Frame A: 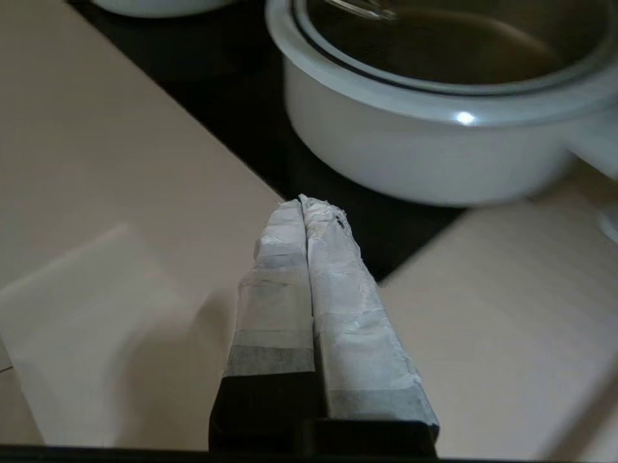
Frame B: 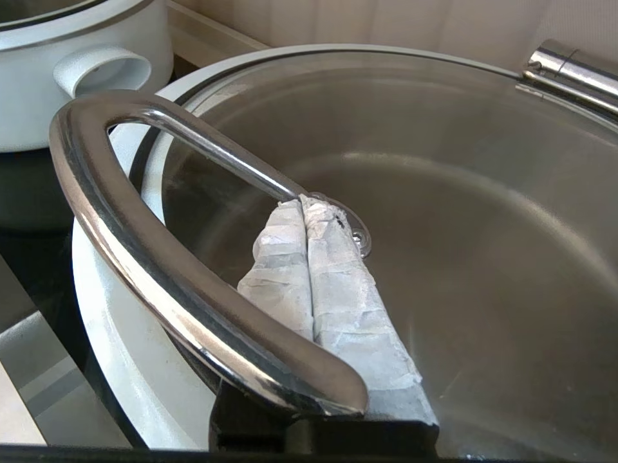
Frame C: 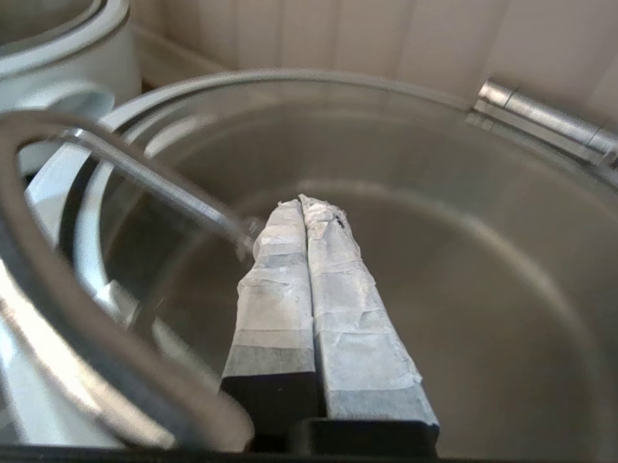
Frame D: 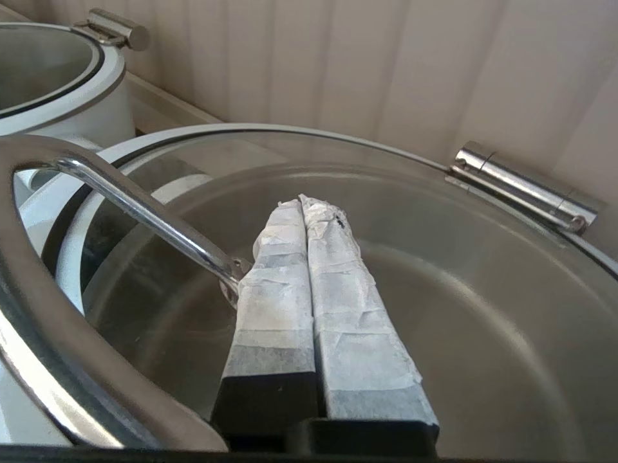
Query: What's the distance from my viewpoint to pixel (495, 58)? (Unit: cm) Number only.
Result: 33.5
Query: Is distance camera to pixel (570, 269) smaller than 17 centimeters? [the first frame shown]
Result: no
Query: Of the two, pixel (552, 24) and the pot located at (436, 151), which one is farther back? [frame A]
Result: pixel (552, 24)
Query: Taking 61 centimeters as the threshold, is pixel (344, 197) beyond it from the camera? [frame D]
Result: no
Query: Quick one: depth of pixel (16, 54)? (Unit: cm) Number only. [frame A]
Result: 54.3
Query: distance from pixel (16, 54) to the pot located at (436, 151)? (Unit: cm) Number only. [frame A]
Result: 58.0
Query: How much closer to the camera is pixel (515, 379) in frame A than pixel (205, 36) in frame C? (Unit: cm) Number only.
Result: 25.3
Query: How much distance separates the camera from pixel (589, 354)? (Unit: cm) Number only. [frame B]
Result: 24.2
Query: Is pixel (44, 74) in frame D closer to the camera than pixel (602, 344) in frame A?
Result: no
